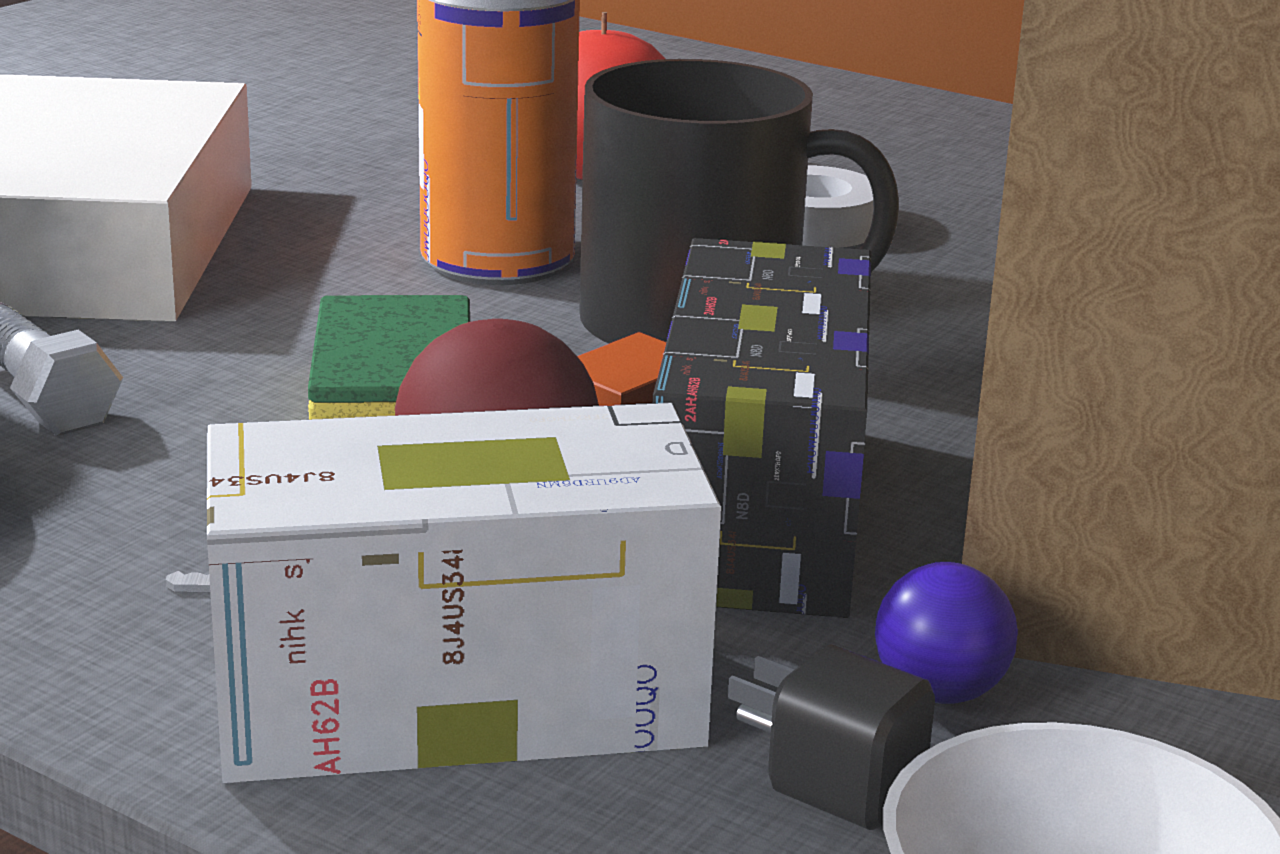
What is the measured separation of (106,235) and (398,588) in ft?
1.11

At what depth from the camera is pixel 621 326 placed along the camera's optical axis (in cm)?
82.1

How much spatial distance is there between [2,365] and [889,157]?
0.47m

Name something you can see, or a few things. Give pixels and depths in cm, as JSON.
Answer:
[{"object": "bolt", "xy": [57, 374], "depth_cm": 72.7}, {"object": "mug", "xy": [697, 179], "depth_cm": 78.5}]

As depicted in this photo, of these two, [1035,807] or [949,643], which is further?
[949,643]

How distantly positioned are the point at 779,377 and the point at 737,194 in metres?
0.18

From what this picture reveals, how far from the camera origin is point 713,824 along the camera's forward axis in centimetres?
54.4

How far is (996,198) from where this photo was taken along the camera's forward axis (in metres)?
1.00

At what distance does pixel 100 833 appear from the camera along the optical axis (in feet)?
1.81

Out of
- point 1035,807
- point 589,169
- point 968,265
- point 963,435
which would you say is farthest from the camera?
point 968,265

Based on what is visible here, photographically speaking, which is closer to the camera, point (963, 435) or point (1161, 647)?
point (1161, 647)

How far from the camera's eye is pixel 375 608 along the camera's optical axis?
538 millimetres

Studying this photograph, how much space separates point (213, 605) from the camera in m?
0.53

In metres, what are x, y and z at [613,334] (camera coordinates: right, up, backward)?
(-0.010, 0.036, -0.825)

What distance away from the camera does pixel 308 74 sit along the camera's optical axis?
1158 millimetres

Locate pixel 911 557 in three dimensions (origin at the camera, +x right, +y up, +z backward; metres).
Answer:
(0.087, -0.042, -0.678)

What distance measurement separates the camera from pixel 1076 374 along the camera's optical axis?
0.58m

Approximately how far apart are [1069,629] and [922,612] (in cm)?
6.0
